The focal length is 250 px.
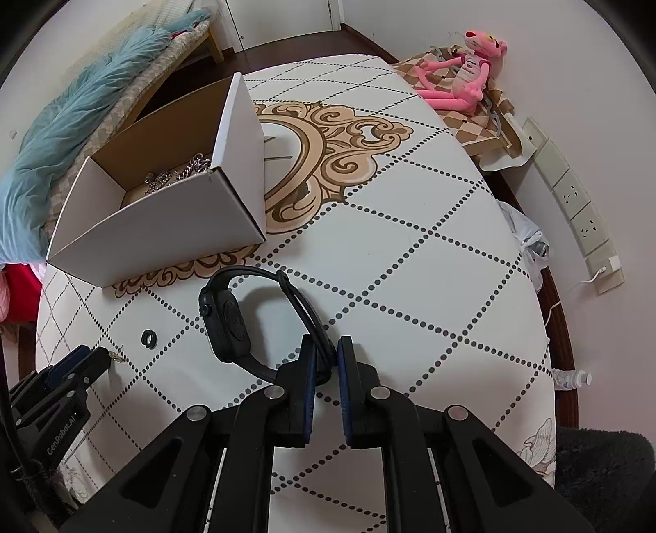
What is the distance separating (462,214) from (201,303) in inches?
6.57

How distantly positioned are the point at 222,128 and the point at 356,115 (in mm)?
144

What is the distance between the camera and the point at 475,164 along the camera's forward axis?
468mm

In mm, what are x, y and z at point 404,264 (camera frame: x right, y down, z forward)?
(46, -8, 143)

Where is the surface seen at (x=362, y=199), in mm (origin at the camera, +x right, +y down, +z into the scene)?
(24, -53, 162)

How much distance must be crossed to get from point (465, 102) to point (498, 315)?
0.660 m

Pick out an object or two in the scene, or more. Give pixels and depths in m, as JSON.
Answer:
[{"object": "black watch", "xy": [229, 324], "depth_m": 0.115}]

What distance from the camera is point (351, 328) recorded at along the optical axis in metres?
0.134

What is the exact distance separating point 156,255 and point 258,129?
0.412 ft

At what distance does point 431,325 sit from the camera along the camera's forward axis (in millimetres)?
129

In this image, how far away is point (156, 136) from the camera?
0.533 ft

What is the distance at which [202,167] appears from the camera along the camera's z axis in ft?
0.620

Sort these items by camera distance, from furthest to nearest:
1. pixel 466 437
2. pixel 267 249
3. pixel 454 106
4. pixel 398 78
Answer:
pixel 454 106 → pixel 398 78 → pixel 267 249 → pixel 466 437

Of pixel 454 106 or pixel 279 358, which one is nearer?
pixel 279 358

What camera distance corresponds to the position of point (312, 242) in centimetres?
15.5

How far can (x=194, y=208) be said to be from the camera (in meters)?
0.112

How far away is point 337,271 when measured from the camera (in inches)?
5.77

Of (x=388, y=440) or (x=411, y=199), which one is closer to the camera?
(x=388, y=440)
